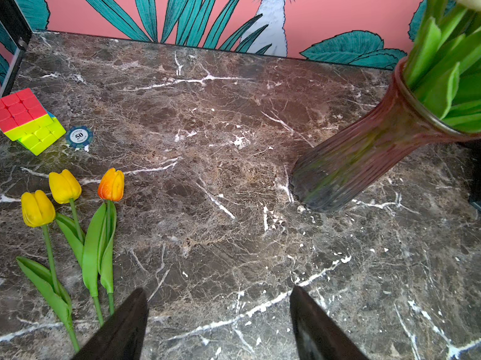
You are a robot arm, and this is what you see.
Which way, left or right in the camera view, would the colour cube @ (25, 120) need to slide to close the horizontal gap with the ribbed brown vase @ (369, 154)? right
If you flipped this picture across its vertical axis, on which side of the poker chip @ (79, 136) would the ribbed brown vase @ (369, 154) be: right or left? left
